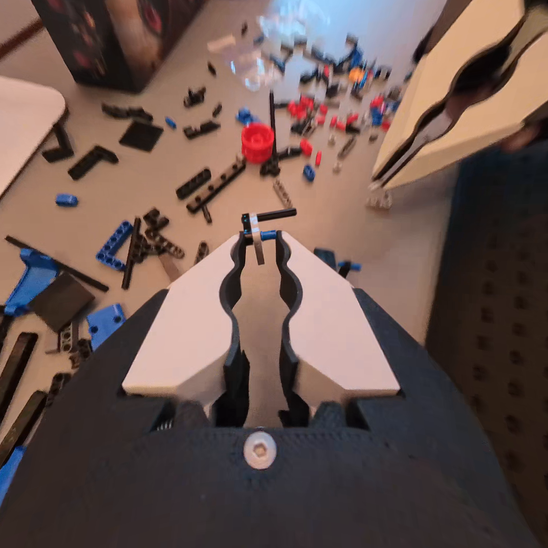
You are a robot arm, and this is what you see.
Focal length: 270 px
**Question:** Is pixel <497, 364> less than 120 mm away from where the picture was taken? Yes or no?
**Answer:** no

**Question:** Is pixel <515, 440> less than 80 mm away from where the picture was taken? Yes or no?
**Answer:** no

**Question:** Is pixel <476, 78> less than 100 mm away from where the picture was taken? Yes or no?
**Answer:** no

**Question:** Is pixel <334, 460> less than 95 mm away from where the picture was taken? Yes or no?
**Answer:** yes

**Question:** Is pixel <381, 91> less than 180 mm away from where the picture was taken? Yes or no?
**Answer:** no

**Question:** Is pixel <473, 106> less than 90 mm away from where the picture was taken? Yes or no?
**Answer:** no

